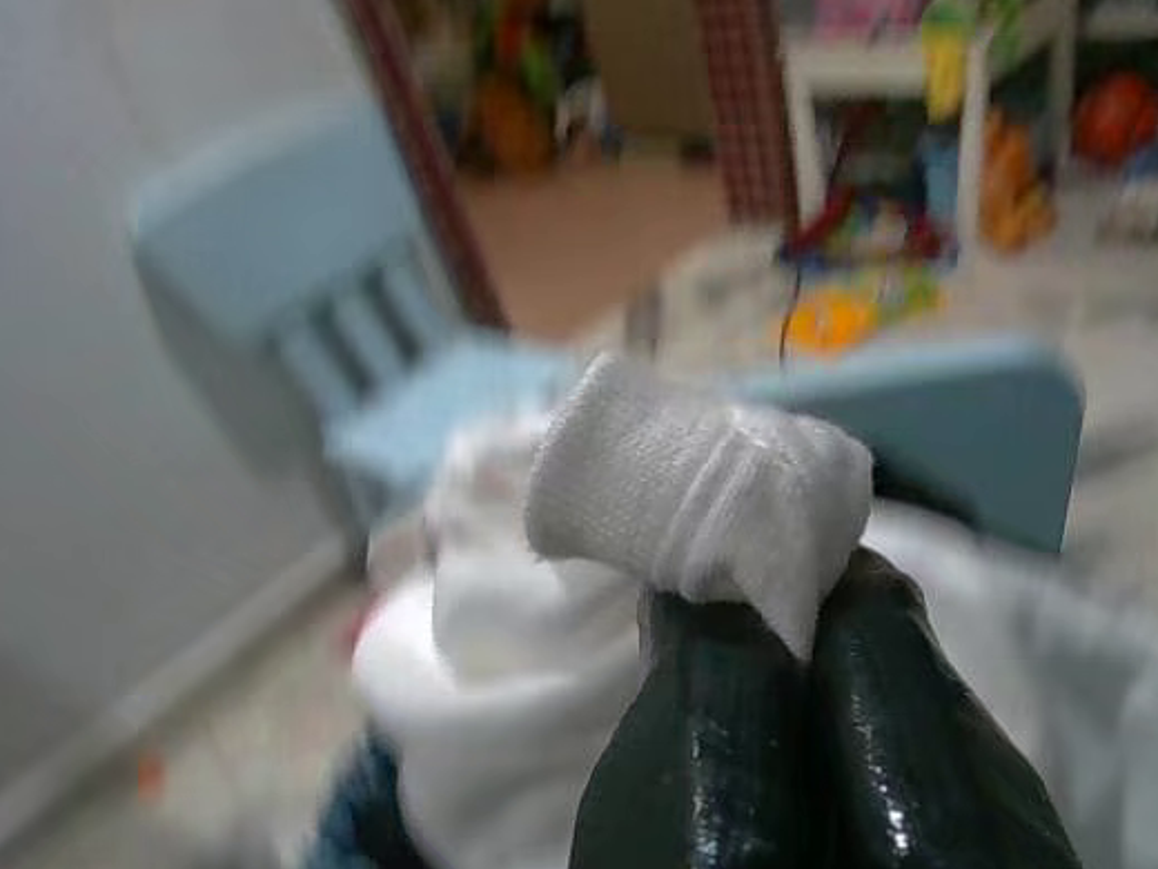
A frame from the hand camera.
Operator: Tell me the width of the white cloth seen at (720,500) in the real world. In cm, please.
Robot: Best guess: 1.8cm.
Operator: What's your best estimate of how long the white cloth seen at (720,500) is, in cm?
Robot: I'd put the white cloth seen at (720,500) at 2.8cm.
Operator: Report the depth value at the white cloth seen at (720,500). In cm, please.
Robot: Close to 7.4cm.
